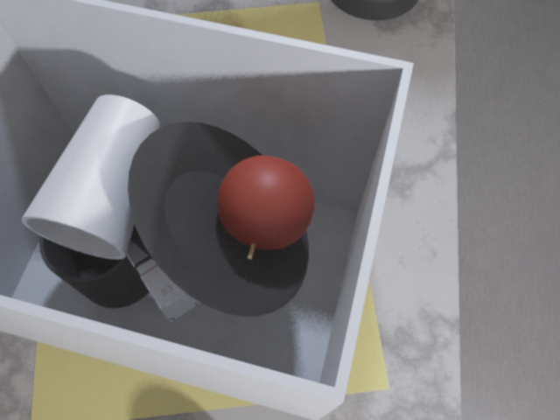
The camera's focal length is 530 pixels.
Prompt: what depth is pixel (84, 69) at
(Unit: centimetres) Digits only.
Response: 41.5

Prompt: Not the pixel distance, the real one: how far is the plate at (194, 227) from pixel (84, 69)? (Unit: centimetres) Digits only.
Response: 17.0

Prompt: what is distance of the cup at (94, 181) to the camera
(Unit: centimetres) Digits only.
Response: 32.4

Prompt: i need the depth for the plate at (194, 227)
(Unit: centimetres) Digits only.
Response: 34.7

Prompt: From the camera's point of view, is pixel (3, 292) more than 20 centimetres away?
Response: Yep

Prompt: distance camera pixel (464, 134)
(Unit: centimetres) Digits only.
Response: 164.1

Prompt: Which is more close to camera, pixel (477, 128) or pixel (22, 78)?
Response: pixel (22, 78)

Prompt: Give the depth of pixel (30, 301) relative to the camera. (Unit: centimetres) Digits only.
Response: 48.5

